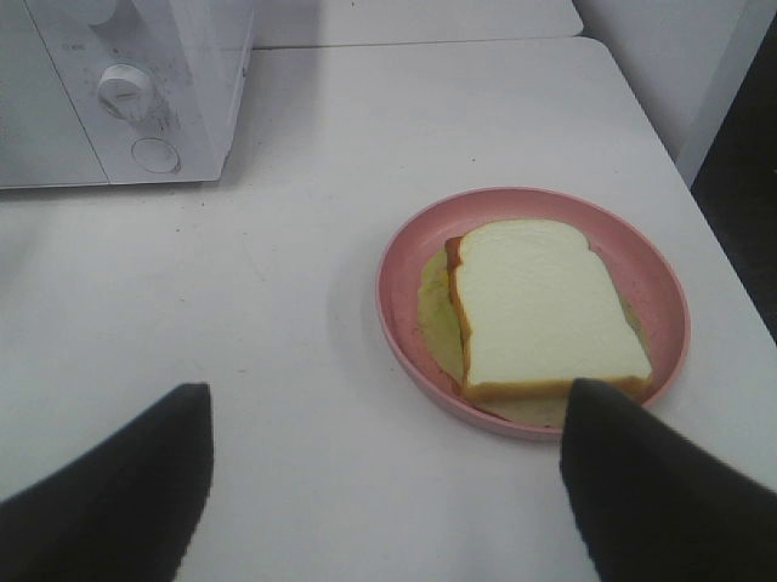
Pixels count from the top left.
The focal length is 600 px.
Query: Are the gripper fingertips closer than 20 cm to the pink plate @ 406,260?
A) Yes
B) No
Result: B
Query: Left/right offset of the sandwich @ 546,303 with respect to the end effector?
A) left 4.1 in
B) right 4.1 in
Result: B
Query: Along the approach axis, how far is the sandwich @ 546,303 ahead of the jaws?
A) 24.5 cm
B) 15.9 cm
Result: A
